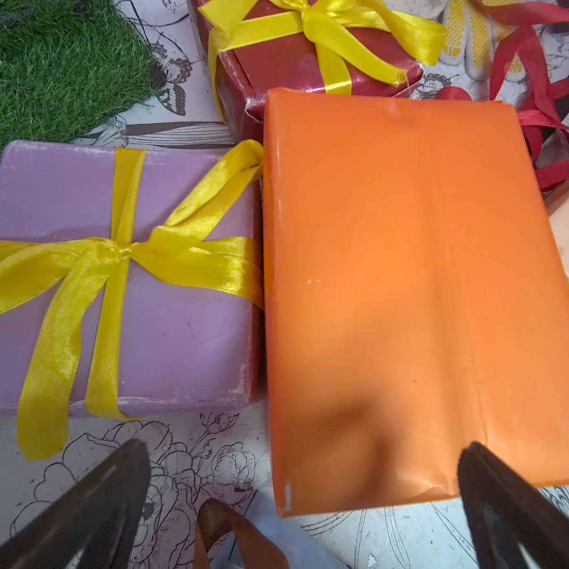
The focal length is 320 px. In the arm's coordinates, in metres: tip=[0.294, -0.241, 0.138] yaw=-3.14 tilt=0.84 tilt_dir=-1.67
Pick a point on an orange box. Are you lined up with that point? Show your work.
Orange box: pixel (426, 344)
Where the gripper would land if it went straight down: (299, 450)
Gap right in the image ~ 0.052 m
Gap up in the image ~ 0.036 m
Image right, in the arm's axes = (cos(yaw), sin(yaw)) = (cos(-3.14), sin(-3.14)) = (-1.000, -0.002)
Image up, in the arm's axes = (-sin(yaw), cos(yaw)) = (0.002, -1.000)
Move = gap right * image right + gap up * image up = 0.052 * (-1.000, -0.002) + 0.036 * (0.002, -1.000) = (-0.052, -0.036) m
Target = tip + move = (0.294, -0.241) + (-0.052, -0.036) = (0.242, -0.277) m
Distance to move = sqrt((-0.052)**2 + (-0.036)**2) = 0.063 m
Lined up (within 0.02 m)? 0.063 >= 0.02, so no
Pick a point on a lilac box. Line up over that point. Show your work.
Lilac box: pixel (193, 333)
Where the gripper would land if it went straight down: (299, 450)
Gap right in the image ~ -0.048 m
Gap up in the image ~ 0.044 m
Image right, in the arm's axes = (cos(yaw), sin(yaw)) = (cos(-3.14), sin(-3.14)) = (-1.000, -0.002)
Image up, in the arm's axes = (-sin(yaw), cos(yaw)) = (0.002, -1.000)
Move = gap right * image right + gap up * image up = -0.048 * (-1.000, -0.002) + 0.044 * (0.002, -1.000) = (0.048, -0.044) m
Target = tip + move = (0.294, -0.241) + (0.048, -0.044) = (0.342, -0.285) m
Distance to move = sqrt(0.048**2 + (-0.044)**2) = 0.065 m
Lined up before the move (within 0.02 m)? 0.065 >= 0.02, so no
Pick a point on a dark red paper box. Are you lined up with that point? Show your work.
Dark red paper box: pixel (271, 64)
Where the gripper would land if it went straight down: (299, 450)
Gap right in the image ~ -0.017 m
Gap up in the image ~ 0.208 m
Image right, in the arm's axes = (cos(yaw), sin(yaw)) = (cos(-3.14), sin(-3.14)) = (-1.000, -0.002)
Image up, in the arm's axes = (-sin(yaw), cos(yaw)) = (0.002, -1.000)
Move = gap right * image right + gap up * image up = -0.017 * (-1.000, -0.002) + 0.208 * (0.002, -1.000) = (0.017, -0.208) m
Target = tip + move = (0.294, -0.241) + (0.017, -0.208) = (0.311, -0.449) m
Distance to move = sqrt(0.017**2 + (-0.208)**2) = 0.209 m
Lined up (within 0.02 m)? 0.209 >= 0.02, so no
